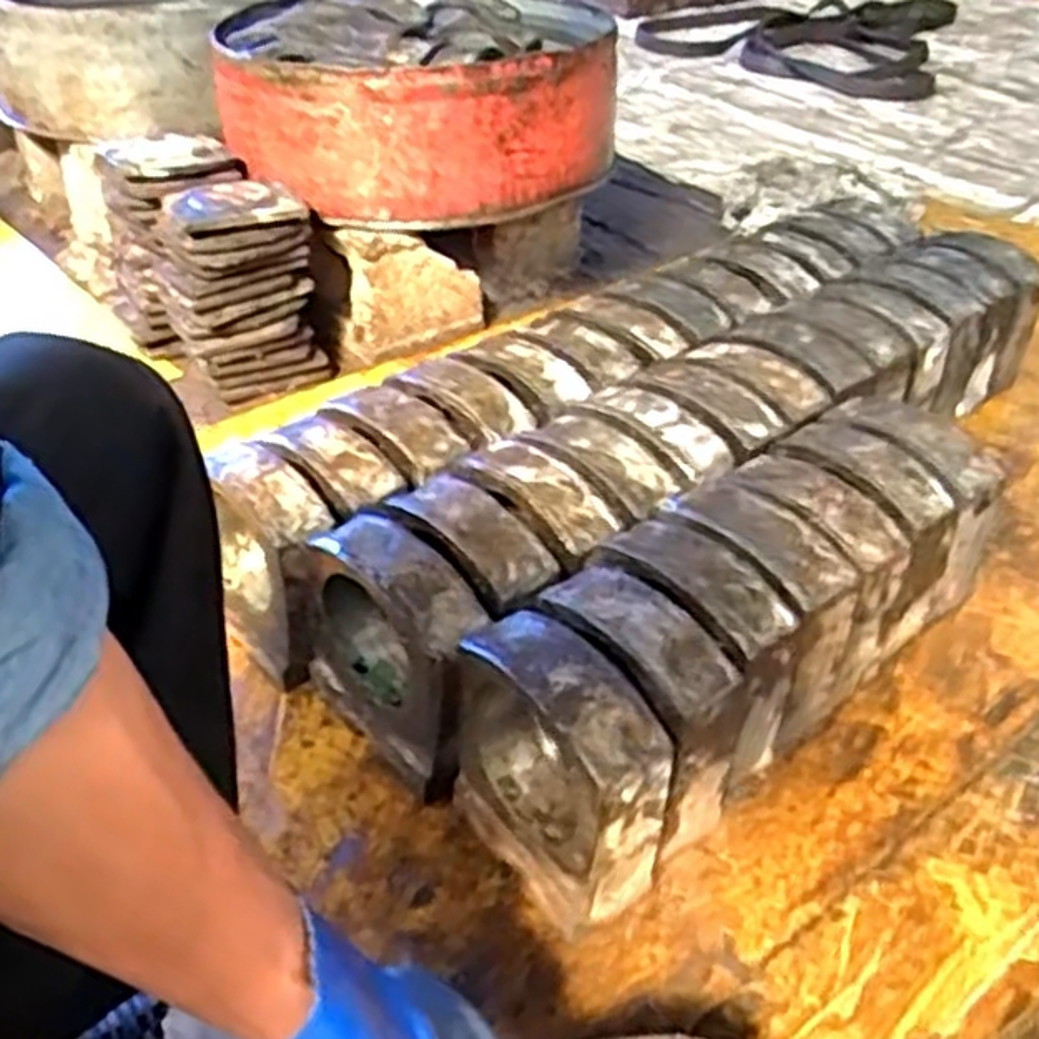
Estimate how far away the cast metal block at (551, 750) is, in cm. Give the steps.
Edge pixels: (559, 622), (561, 925)
Physical size: about 21.5 cm
Size in the image = sqrt((561 - 559)^2 + (925 - 622)^2) = 303 px
Focal length: about 1080 px
Depth = focal length * physical size / size in the image = 1080 * 21.5 / 303 = 76.6 cm
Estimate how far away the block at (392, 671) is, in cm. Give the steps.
Edge pixels: (399, 523), (399, 775)
Physical size: about 21.2 cm
Size in the image = 775 - 523 = 252 px
Depth = focal length * physical size / size in the image = 1080 * 21.2 / 252 = 90.9 cm
